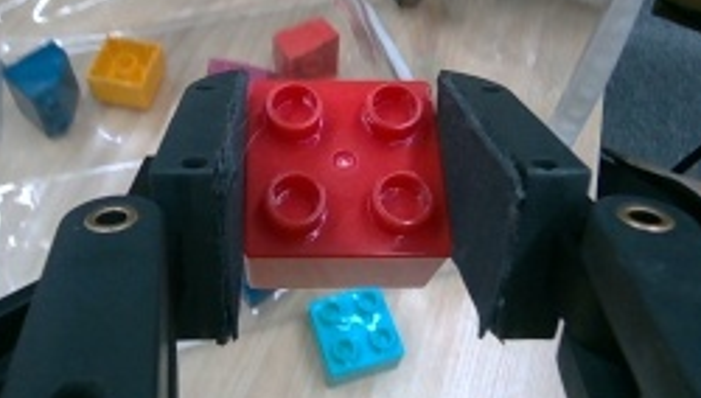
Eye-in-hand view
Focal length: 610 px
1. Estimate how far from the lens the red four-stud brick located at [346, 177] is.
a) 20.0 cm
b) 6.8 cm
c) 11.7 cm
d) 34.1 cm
c
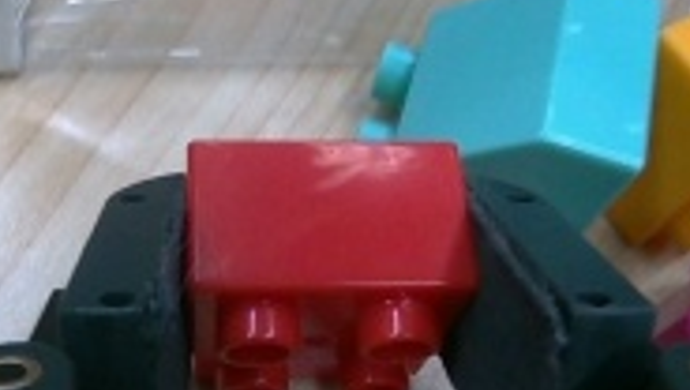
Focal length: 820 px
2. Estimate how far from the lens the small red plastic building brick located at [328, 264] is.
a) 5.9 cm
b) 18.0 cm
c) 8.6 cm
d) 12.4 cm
c
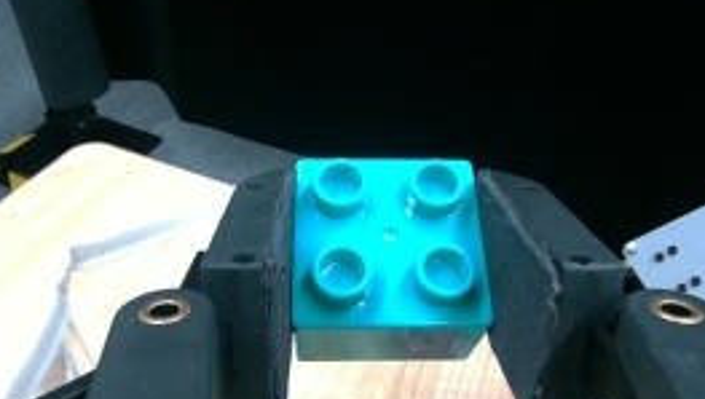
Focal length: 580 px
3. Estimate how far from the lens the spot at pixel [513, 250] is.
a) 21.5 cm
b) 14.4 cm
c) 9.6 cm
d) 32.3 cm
c
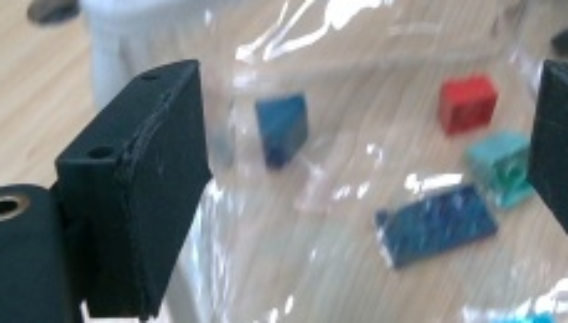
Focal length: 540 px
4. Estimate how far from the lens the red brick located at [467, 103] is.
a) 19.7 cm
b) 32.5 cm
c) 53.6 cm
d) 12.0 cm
b
